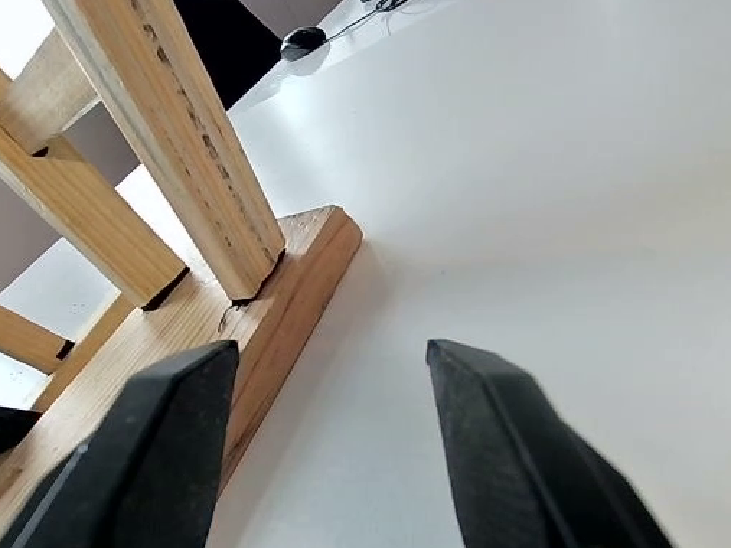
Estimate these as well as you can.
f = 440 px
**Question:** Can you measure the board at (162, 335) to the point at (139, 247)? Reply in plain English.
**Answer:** The vector from the board at (162, 335) to the point at (139, 247) has a length of 62 mm.

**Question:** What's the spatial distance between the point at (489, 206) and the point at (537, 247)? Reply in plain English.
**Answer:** Between the point at (489, 206) and the point at (537, 247), the distance is 40 mm.

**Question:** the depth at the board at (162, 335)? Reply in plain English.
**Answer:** The camera sees the board at (162, 335) at a depth of 218 mm.

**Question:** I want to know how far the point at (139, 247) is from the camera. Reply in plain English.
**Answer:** The point at (139, 247) sits 250 mm from the camera.

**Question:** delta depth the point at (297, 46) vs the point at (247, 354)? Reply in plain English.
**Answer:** Compared with the point at (247, 354), the point at (297, 46) is farther from the lens by 637 mm.

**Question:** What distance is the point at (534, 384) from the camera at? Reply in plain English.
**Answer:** The range from the camera to the point at (534, 384) is 72 mm.

